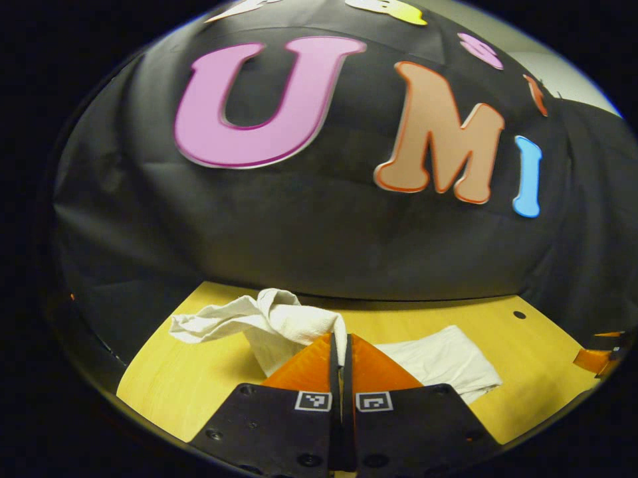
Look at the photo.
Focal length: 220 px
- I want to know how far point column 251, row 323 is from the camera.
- roughly 5.9in
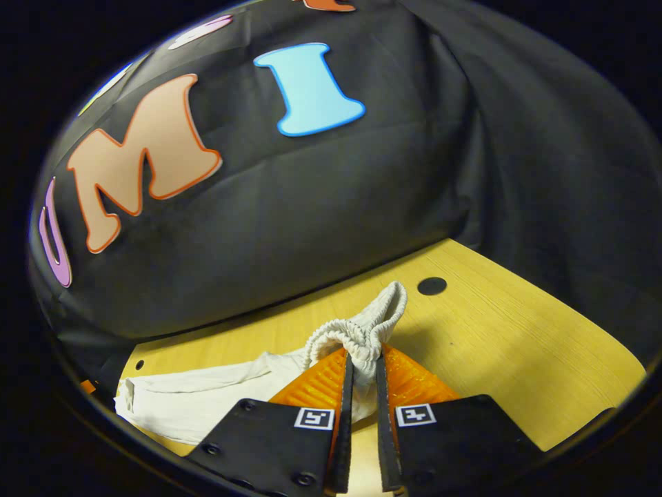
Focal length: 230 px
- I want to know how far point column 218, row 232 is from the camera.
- roughly 15.4in
